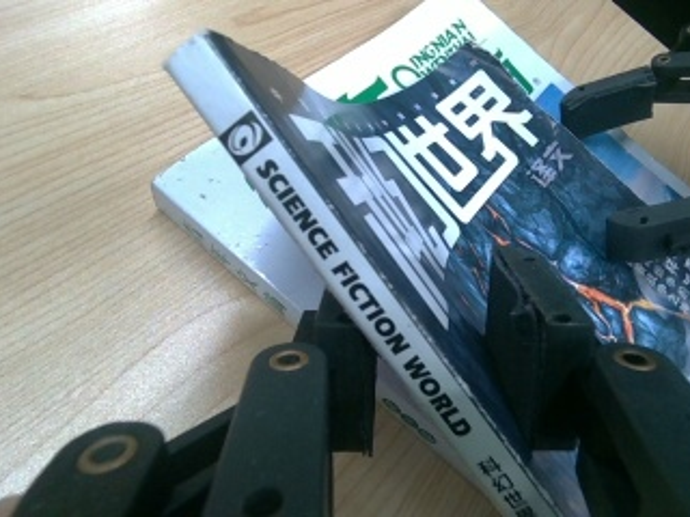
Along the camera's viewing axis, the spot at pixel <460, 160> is 17 cm out.
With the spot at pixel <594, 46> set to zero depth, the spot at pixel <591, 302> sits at -14 cm.
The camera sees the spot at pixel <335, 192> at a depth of 7 cm.
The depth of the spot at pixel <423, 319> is 7 cm.
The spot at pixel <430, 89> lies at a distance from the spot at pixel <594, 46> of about 19 cm.
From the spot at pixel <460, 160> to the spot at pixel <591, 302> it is 7 cm.
